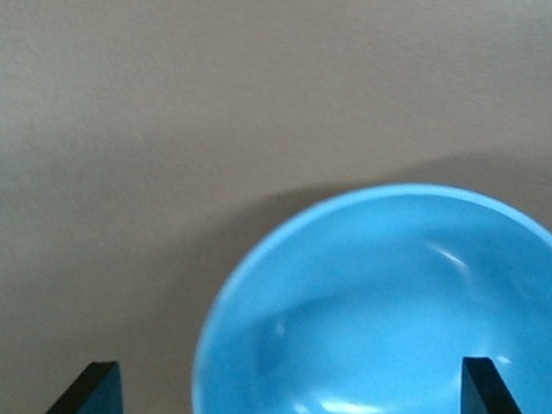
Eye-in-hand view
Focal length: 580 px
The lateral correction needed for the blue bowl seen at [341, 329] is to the right.
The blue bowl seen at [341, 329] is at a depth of 22.2 cm.
